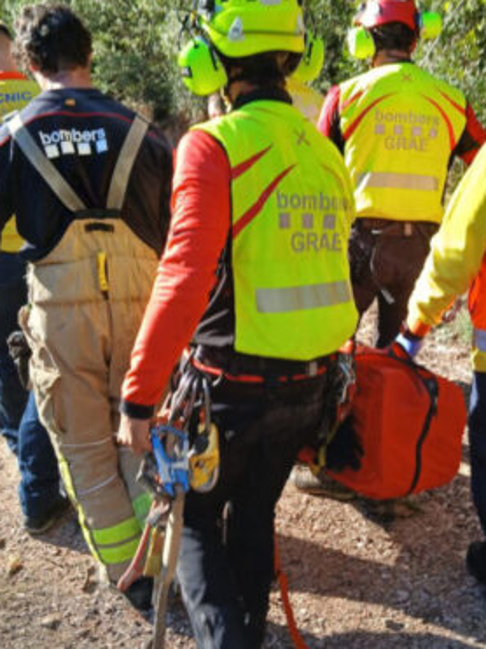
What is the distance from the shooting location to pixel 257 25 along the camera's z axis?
240 cm

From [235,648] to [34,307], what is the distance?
1539 mm

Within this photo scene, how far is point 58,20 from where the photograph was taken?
300cm

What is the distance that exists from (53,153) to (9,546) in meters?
2.14

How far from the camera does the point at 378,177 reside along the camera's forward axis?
4048 mm

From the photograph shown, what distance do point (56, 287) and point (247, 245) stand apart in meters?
0.98

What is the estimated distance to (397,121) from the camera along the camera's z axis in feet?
13.0

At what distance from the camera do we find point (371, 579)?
3525mm

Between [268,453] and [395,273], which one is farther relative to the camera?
[395,273]

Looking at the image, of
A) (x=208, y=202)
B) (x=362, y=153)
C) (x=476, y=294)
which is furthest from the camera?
(x=362, y=153)

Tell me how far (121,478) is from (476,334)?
1.60m

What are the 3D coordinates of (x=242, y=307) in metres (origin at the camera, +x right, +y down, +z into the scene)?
(0.00, -0.06, 2.43)

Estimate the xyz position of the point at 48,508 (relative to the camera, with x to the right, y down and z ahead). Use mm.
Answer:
(-1024, 964, 3997)

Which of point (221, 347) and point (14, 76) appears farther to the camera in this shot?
point (14, 76)

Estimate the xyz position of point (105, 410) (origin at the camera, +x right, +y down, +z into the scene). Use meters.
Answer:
(-0.57, 0.36, 3.15)

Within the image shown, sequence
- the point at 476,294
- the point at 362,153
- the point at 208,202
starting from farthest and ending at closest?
the point at 362,153 → the point at 476,294 → the point at 208,202

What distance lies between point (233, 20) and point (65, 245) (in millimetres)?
1102

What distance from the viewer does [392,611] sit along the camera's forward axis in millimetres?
3310

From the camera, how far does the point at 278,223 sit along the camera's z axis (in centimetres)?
238

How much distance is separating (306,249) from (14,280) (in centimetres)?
214

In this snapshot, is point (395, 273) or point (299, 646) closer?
point (299, 646)

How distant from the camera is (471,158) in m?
4.31

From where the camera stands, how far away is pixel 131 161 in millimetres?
2963
